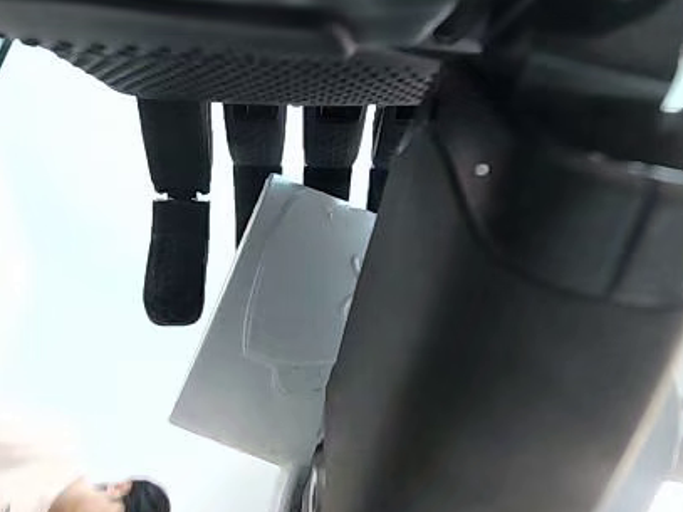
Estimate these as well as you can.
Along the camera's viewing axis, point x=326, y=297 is 0.100 meters out.
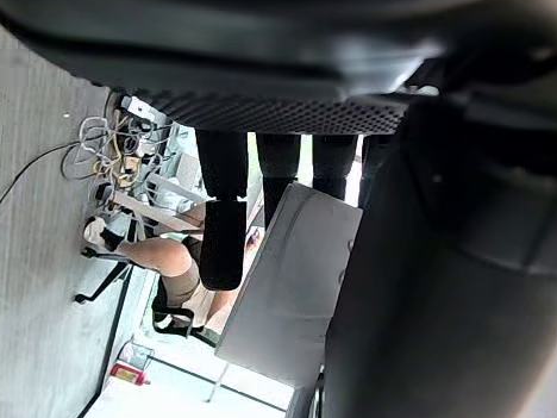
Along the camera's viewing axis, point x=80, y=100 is 1.387 meters out.
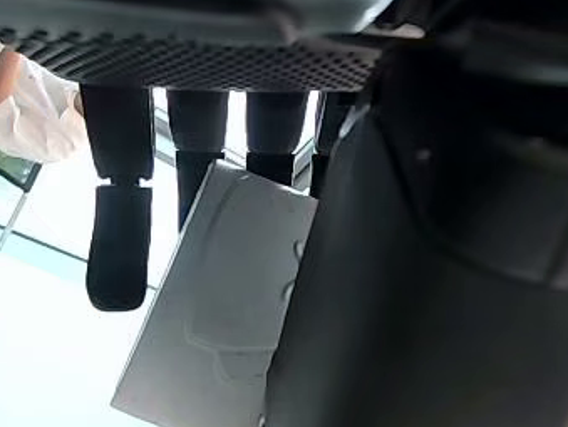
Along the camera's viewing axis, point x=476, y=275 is 0.048 meters out.
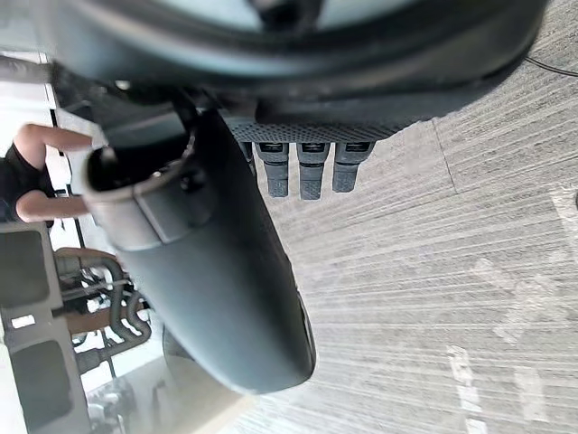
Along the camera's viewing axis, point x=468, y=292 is 0.577 meters out.
